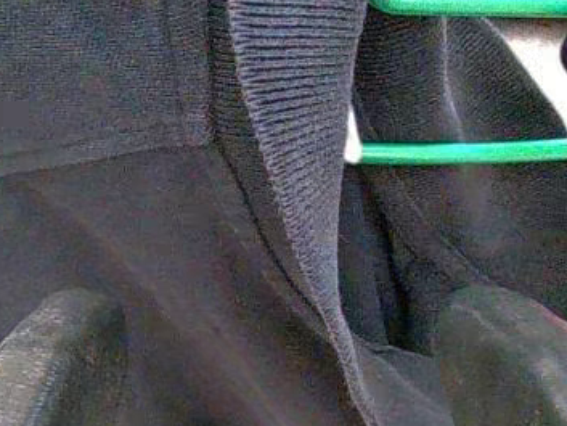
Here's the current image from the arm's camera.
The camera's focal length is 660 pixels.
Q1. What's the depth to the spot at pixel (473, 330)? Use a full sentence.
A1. The camera's distance to the spot at pixel (473, 330) comes out to 91 mm.

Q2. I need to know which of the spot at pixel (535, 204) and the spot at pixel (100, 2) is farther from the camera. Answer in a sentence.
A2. Comparing the spot at pixel (535, 204) with the spot at pixel (100, 2), the object at greater depth is the spot at pixel (535, 204).

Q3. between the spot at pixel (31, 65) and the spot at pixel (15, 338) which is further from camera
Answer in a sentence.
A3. Checking the spot at pixel (31, 65) against the spot at pixel (15, 338), the farther from the camera turns out to be the spot at pixel (31, 65).

